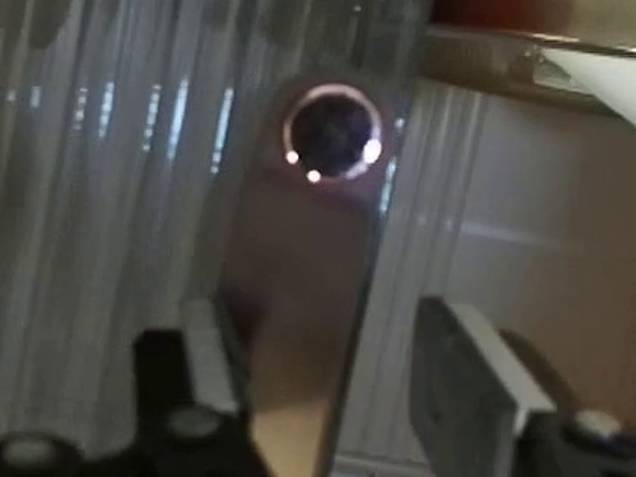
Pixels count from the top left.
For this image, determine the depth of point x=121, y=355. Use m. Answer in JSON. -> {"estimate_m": 0.182}
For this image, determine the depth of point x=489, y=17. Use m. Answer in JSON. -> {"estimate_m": 0.314}
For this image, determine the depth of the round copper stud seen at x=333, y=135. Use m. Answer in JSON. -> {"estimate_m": 0.173}
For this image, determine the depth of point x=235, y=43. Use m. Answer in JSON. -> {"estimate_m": 0.179}
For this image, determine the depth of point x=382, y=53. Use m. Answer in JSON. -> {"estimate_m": 0.180}
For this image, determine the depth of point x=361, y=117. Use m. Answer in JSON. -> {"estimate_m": 0.173}
